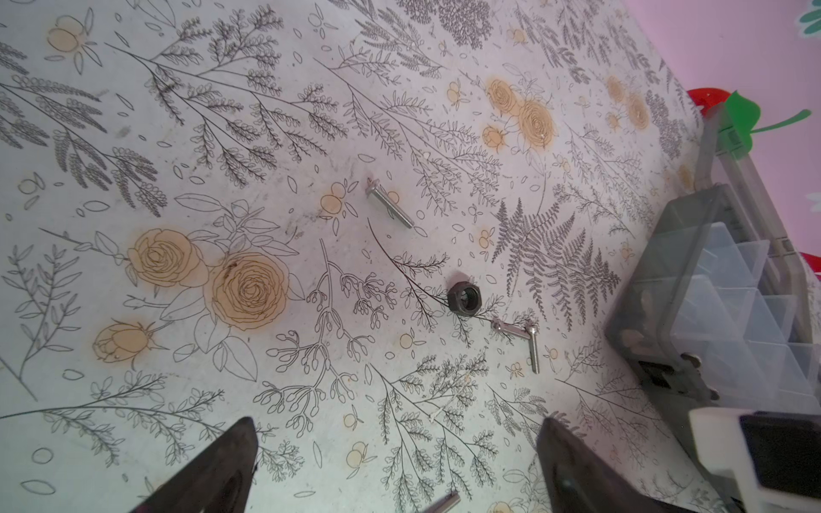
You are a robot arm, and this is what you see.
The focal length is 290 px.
(1) hey, could you tell me where the slim silver screw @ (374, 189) is compared to the gripper's fingertips? i'd like x, y, z in cm, with the camera's axes being x right, y up, z backward.
Solution: (-1.7, 9.5, -8.7)
(2) In cm, what are the coordinates of the black nut in a camera-aligned frame (x right, y up, z backward) whose origin is the gripper's fingertip point?
Solution: (4.4, 3.1, -10.9)
